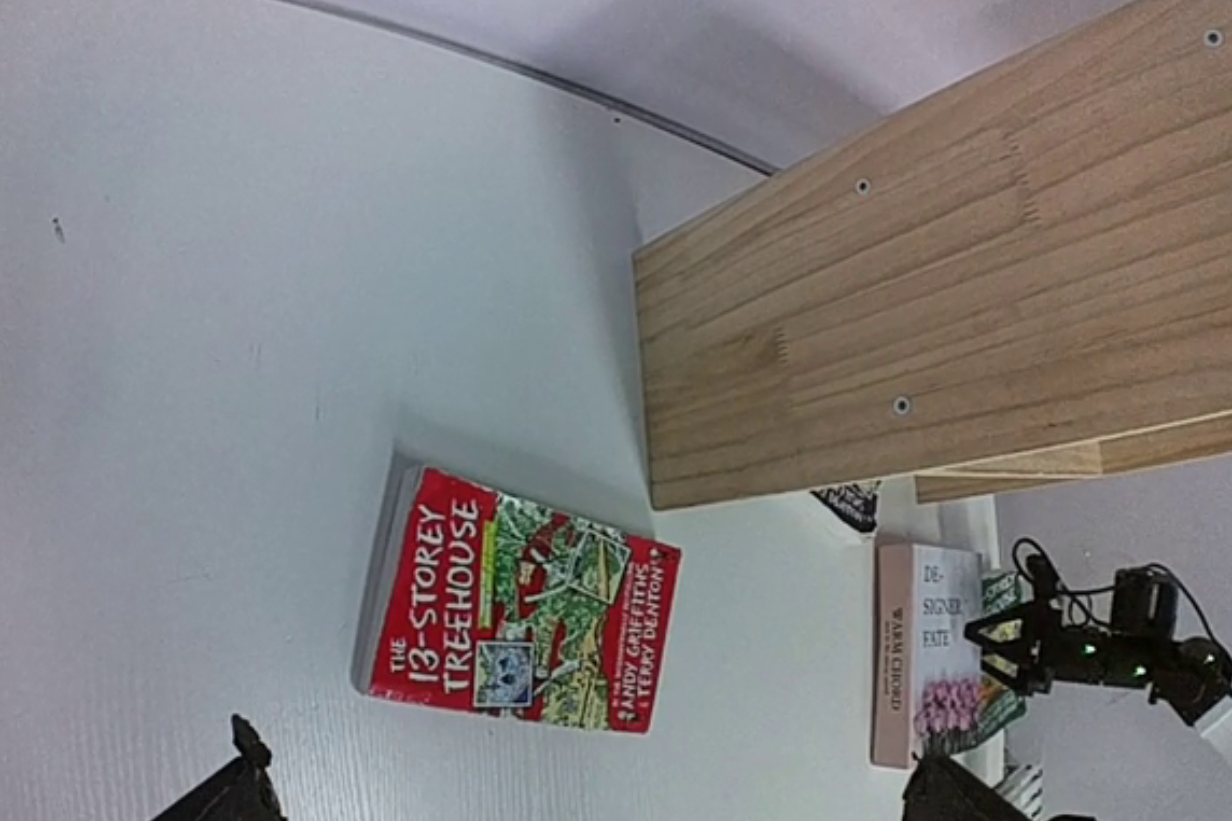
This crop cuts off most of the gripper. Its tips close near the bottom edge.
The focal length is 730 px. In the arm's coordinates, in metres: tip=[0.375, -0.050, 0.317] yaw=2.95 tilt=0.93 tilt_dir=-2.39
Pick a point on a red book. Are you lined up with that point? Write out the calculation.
Red book: pixel (518, 630)
Going straight down, the gripper lands at: (224, 662)
Gap right in the picture: about 0.166 m
Gap up in the picture: about 0.024 m
Picture right, in the arm's axes = (cos(yaw), sin(yaw)) = (cos(2.95), sin(2.95)) = (-0.982, 0.190)
Picture up, in the arm's axes = (-sin(yaw), cos(yaw)) = (-0.190, -0.982)
Move = gap right * picture right + gap up * picture up = 0.166 * (-0.982, 0.190) + 0.024 * (-0.190, -0.982) = (-0.168, 0.008) m
Target = tip + move = (0.375, -0.050) + (-0.168, 0.008) = (0.207, -0.042) m
Length of the move = sqrt((-0.168)^2 + 0.008^2) = 0.168 m
Lined up (within 0.02 m)? 0.168 >= 0.02, so no
